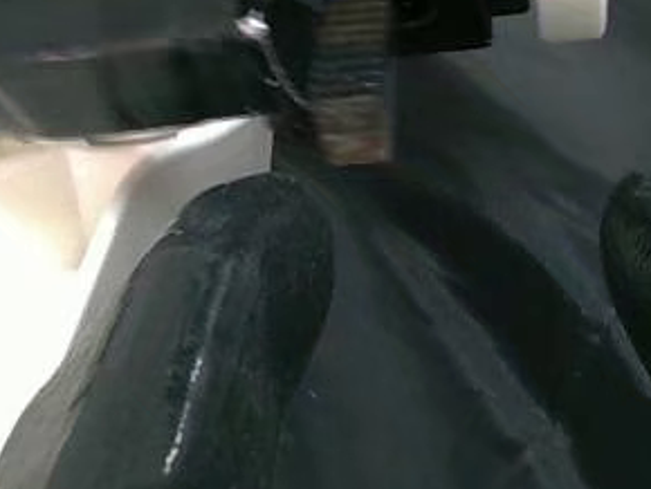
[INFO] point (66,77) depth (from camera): 10.6 centimeters
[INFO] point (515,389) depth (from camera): 16.9 centimeters
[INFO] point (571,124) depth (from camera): 21.2 centimeters
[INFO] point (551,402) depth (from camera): 16.7 centimeters
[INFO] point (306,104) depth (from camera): 9.9 centimeters
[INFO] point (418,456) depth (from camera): 16.0 centimeters
